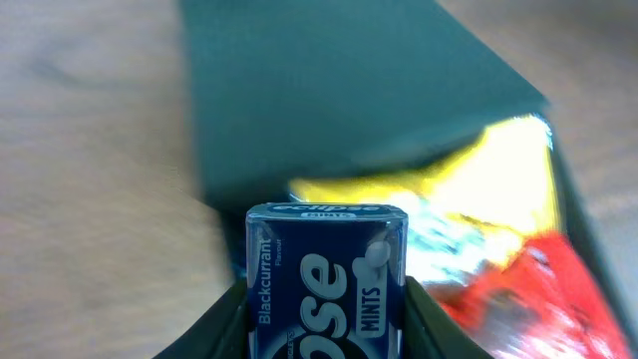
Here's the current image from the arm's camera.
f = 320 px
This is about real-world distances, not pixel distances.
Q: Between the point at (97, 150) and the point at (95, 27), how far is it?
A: 96 millimeters
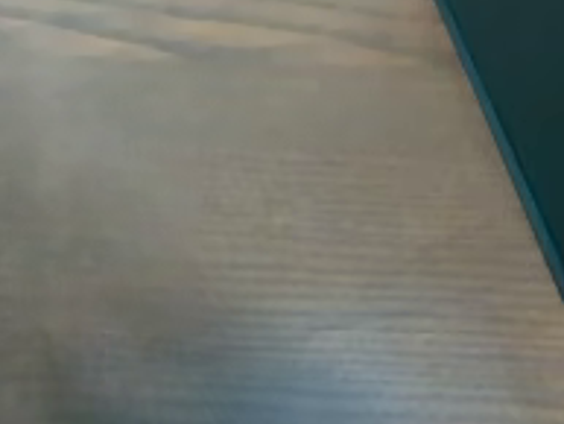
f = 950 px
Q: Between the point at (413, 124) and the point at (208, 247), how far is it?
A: 85 millimeters
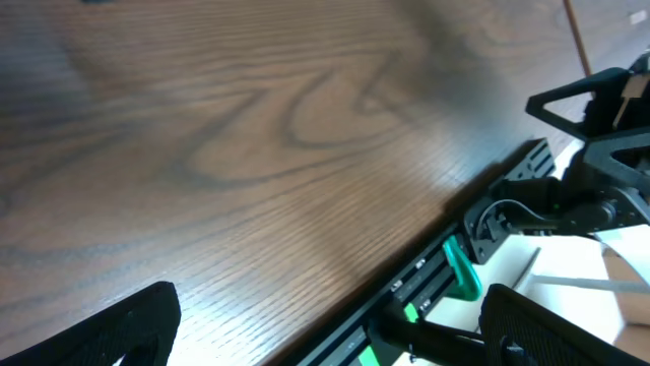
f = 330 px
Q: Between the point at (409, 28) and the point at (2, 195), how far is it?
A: 415 millimeters
